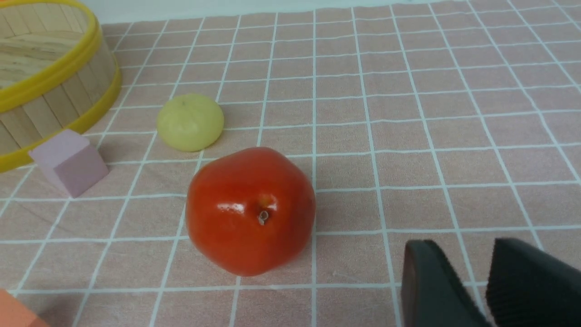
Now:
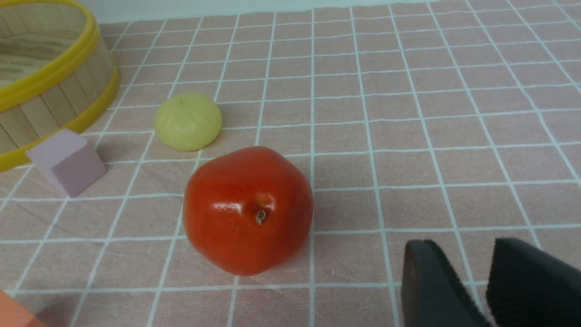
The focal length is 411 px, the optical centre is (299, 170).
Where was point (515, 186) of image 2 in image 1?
[517, 187]
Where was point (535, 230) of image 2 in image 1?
[537, 231]
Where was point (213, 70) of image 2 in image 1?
[214, 71]
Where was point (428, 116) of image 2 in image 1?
[430, 116]
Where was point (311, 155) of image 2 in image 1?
[313, 156]
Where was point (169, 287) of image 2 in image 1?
[172, 287]
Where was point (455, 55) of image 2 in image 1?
[456, 56]
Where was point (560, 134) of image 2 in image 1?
[561, 135]
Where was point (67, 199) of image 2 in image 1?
[69, 199]
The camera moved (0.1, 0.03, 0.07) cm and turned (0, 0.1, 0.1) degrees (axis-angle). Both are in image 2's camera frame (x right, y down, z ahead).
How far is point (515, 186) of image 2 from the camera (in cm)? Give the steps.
Same point in image 1: (517, 187)
Lens distortion: small
Without the rotation = (517, 187) rotated by (0, -0.1, -0.1) degrees = (516, 187)
Parallax in x = 516 − 515 = 1 px, too small to triangulate
Estimated depth ≈ 30.4 cm
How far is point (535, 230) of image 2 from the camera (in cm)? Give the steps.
Same point in image 1: (537, 231)
Lens distortion: small
Without the rotation = (537, 231) rotated by (0, -0.1, -0.1) degrees = (536, 231)
Parallax in x = 536 − 535 = 1 px, too small to triangulate
Estimated depth ≈ 27.7 cm
